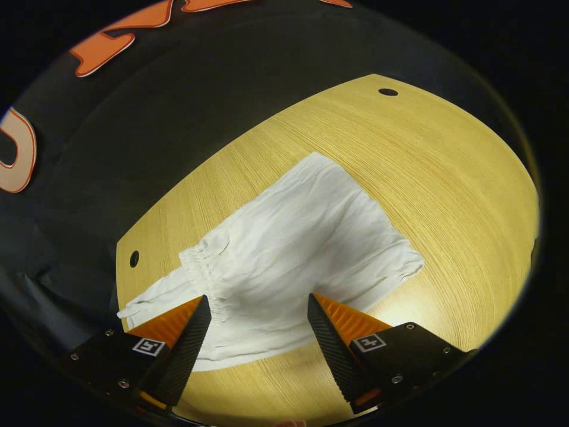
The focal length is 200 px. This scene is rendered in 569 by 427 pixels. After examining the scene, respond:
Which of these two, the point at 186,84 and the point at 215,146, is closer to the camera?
the point at 186,84

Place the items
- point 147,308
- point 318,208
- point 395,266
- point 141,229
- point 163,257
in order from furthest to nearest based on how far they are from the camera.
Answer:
point 141,229
point 163,257
point 147,308
point 318,208
point 395,266

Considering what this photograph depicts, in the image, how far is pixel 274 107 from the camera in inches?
16.70

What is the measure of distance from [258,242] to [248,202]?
11.8cm

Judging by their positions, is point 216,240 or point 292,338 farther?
point 216,240

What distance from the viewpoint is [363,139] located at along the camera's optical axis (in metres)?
0.314

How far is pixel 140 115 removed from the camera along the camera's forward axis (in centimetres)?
24.3

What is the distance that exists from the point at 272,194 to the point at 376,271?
0.648 feet

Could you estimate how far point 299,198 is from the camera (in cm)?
26.0

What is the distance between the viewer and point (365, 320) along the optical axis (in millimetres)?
97

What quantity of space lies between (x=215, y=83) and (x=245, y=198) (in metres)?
0.287

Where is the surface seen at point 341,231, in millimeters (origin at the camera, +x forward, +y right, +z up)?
(212, 66, -23)

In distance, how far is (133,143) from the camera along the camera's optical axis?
0.282m

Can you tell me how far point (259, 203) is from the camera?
302mm

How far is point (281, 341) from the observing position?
0.615 feet

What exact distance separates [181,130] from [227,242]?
29.9cm

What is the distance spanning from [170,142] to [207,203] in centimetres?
18.8

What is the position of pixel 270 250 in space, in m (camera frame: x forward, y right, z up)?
(0.245, -0.018, -0.055)

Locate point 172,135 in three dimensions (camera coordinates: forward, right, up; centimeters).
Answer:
(33.3, -23.8, 20.1)

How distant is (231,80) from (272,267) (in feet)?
1.341

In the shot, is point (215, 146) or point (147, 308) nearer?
point (147, 308)

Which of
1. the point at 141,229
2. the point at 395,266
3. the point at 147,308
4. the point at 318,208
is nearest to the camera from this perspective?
the point at 395,266

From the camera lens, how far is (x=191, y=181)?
18.24 inches
